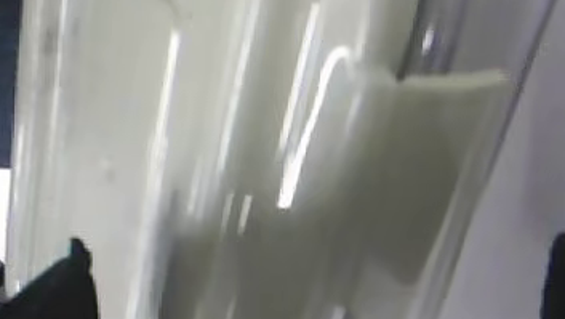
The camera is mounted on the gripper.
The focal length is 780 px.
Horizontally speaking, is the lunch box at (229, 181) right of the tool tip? no
